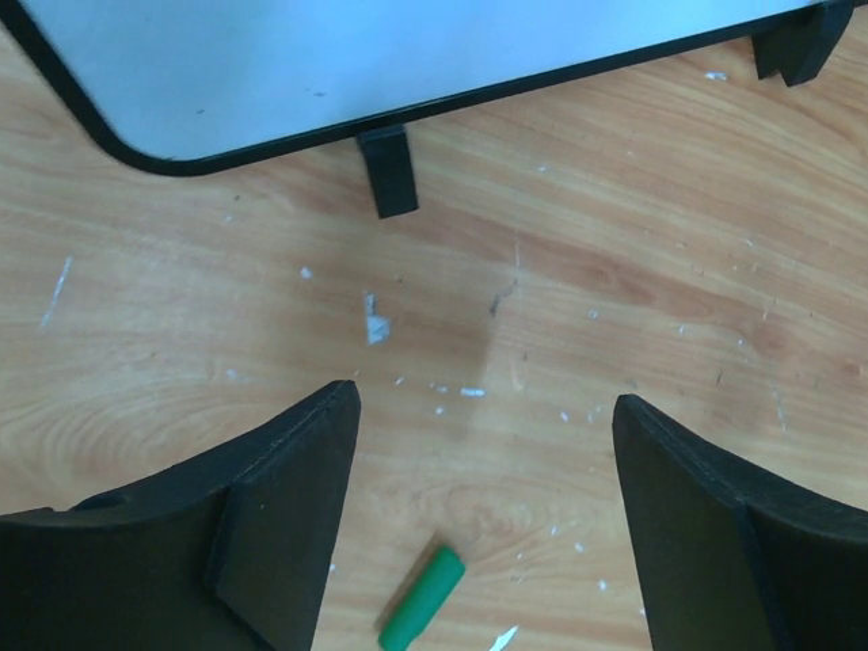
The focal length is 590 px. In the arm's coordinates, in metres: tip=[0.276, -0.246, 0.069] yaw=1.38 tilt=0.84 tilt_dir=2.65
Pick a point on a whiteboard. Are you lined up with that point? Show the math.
Whiteboard: at (214, 77)
Spot straight below the gripper: (433, 370)
Gap right in the picture ≈ -0.063 m
Gap up in the picture ≈ 0.077 m
Picture right, in the arm's axes = (cos(yaw), sin(yaw)) = (cos(1.38), sin(1.38)) = (0.190, 0.982)
Picture up, in the arm's axes = (-sin(yaw), cos(yaw)) = (-0.982, 0.190)
Move = gap right · picture right + gap up · picture up = -0.063 · (0.190, 0.982) + 0.077 · (-0.982, 0.190) = (-0.088, -0.047) m
Target = tip + move = (0.276, -0.246) + (-0.088, -0.047) = (0.188, -0.293) m
Distance to move = √((-0.088)² + (-0.047)²) = 0.100 m
Lined up (within 0.02 m)? 0.100 ≥ 0.02, so no
